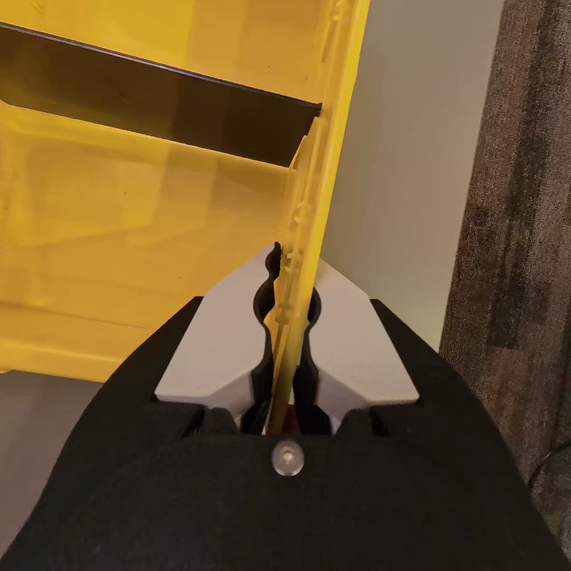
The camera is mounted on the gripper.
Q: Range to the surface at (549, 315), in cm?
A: About 101.1 cm from the camera.
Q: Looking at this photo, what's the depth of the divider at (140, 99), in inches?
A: Close to 5.3 in.
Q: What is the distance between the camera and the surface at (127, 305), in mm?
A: About 186 mm.
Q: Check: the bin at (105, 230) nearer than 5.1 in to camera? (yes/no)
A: no
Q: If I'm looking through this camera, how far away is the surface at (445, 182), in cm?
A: It's roughly 20.3 cm from the lens.
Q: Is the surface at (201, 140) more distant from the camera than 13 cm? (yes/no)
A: yes
